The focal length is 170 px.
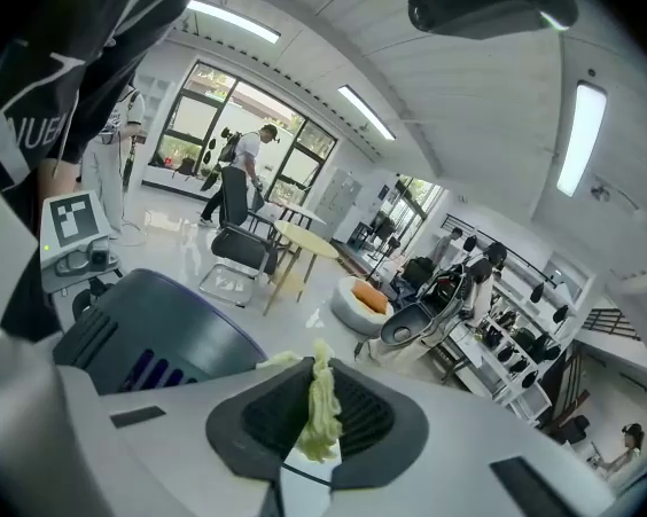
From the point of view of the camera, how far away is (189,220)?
7.311 ft

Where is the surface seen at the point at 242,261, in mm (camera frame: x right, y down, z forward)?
(-596, 19, 1204)

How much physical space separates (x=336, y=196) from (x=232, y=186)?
11.059 feet

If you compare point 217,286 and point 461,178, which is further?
point 461,178

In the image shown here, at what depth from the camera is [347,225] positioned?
482.4cm

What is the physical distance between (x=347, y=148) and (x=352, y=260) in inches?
109.31

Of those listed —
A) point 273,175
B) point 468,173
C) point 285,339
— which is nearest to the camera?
point 285,339

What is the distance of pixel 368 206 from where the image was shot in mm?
5057

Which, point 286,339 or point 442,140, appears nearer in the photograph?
point 286,339

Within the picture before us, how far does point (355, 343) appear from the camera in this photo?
1.685m

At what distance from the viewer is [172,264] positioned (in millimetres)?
1369

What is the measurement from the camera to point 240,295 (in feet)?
4.887

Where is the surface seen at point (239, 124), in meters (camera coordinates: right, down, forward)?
(-1.674, -2.751, 2.861)

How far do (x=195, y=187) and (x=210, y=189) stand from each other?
1.039 feet

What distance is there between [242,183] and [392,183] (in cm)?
489.5

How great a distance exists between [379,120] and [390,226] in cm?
346.4

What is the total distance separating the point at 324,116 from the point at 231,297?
3.992 m

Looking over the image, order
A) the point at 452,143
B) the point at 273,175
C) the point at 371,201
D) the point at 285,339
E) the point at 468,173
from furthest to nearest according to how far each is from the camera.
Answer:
the point at 371,201 → the point at 273,175 → the point at 468,173 → the point at 452,143 → the point at 285,339

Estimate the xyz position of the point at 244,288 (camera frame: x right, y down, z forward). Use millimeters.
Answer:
(-785, 289, 1614)

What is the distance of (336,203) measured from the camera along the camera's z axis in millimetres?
4265

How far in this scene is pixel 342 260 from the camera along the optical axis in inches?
154.15

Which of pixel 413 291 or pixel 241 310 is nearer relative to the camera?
pixel 241 310

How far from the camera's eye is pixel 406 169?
363.5cm
